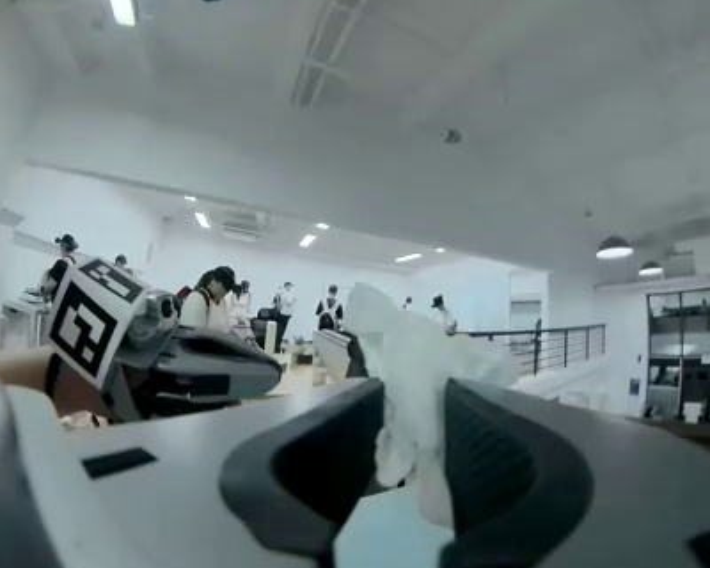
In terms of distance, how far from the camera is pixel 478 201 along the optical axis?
327.7cm

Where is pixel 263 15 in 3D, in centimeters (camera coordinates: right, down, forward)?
(-90.9, -217.5, 160.6)

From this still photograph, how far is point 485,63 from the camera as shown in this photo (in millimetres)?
1768

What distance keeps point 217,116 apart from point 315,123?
1.05m

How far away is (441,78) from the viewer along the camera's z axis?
209.6 cm

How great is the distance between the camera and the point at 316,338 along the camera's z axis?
2576mm

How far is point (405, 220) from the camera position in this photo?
3.03 meters

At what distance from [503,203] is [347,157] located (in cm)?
237.4

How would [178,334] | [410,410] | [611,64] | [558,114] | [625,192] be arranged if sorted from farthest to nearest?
1. [625,192]
2. [558,114]
3. [611,64]
4. [178,334]
5. [410,410]

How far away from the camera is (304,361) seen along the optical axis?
2368mm

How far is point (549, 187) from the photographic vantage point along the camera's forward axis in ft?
11.06

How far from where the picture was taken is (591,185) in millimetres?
2968

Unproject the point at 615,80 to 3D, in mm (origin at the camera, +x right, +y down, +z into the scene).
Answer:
(2461, -1952, 1359)

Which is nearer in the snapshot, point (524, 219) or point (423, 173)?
point (423, 173)

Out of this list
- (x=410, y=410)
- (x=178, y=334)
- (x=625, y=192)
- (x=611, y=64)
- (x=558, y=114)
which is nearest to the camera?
(x=410, y=410)

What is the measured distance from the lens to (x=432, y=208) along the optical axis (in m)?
3.10

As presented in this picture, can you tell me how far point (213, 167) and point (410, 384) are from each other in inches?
116.04

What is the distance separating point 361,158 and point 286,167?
0.83 metres

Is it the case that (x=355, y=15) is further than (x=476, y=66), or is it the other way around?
(x=476, y=66)

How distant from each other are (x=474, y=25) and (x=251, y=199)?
2.58 meters

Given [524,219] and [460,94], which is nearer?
[460,94]

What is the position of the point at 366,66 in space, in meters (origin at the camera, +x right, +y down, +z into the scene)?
(0.020, -2.111, 2.133)

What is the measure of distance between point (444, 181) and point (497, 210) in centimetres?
98.6
